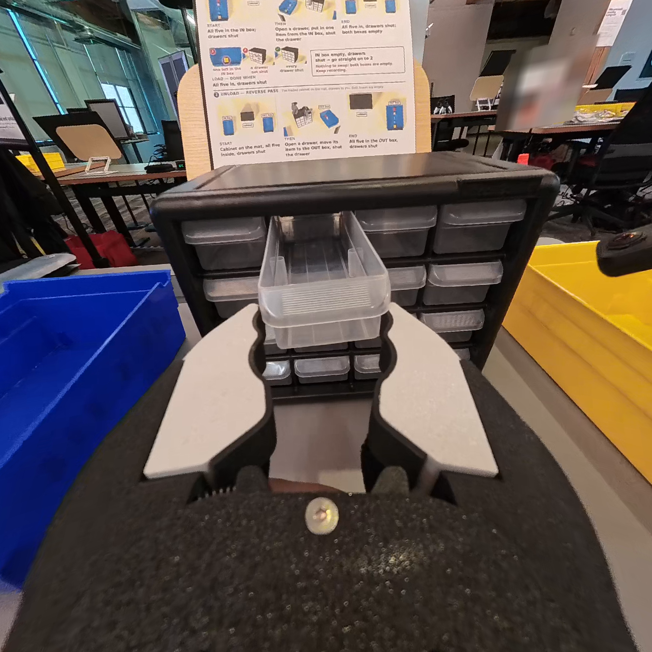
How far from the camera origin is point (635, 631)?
16.0 cm

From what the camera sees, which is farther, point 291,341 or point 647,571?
point 647,571

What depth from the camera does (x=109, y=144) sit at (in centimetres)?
206.2

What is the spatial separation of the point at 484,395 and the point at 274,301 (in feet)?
0.26

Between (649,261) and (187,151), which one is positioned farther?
(187,151)

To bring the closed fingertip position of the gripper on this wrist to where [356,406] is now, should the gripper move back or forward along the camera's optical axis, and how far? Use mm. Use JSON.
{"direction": "forward", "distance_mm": 152}

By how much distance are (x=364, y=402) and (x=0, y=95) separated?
100.9 cm

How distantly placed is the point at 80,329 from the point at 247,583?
1.598ft

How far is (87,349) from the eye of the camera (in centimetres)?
39.5

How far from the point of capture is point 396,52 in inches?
14.53

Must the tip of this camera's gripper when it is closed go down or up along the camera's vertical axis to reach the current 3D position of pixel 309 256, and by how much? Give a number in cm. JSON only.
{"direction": "up", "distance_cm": 3.7}

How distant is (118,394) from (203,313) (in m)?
0.13

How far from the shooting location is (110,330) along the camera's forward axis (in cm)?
39.4

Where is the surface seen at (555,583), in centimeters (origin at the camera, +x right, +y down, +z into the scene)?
(3.7, 4.2, 4.5)

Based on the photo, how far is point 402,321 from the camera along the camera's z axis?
0.11 m

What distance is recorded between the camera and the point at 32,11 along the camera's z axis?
4396 mm

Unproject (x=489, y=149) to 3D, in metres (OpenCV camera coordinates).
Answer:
(2.748, -2.959, 4.597)

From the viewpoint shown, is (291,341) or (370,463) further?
(370,463)

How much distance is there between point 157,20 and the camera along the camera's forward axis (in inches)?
188.16

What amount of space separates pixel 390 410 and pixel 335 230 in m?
0.16

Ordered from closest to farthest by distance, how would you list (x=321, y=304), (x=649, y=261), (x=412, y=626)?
(x=412, y=626), (x=321, y=304), (x=649, y=261)

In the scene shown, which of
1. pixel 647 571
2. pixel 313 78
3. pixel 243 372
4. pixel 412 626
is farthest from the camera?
pixel 313 78

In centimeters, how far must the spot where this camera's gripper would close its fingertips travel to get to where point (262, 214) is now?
8.1

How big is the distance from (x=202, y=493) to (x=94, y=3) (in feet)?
27.31

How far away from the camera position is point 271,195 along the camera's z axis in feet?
0.57

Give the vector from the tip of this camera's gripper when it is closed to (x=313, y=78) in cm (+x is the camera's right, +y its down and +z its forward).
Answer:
(-1.6, -32.1, 22.3)

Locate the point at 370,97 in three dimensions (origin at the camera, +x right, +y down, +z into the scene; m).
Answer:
(0.060, -0.310, 0.372)
